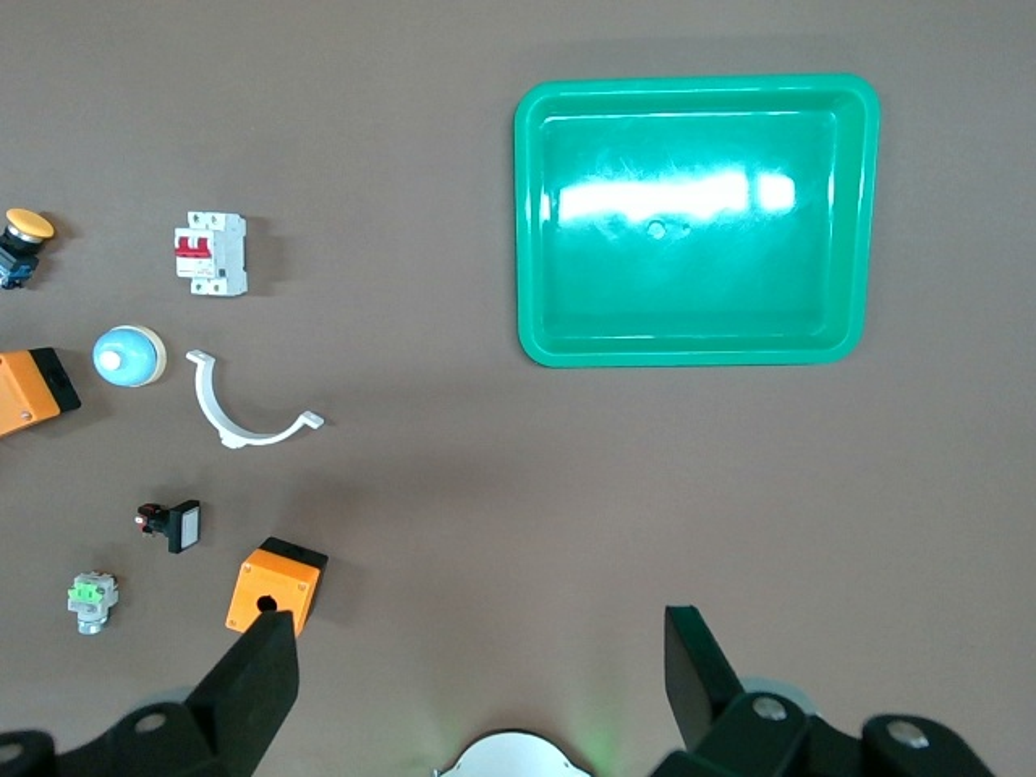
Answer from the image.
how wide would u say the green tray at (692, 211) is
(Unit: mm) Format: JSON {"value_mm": 330}
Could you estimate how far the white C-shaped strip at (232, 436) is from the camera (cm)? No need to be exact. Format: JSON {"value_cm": 66}
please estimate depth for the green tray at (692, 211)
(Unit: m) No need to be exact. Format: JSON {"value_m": 0.61}
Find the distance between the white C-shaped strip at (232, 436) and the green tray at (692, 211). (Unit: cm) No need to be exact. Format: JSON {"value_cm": 52}
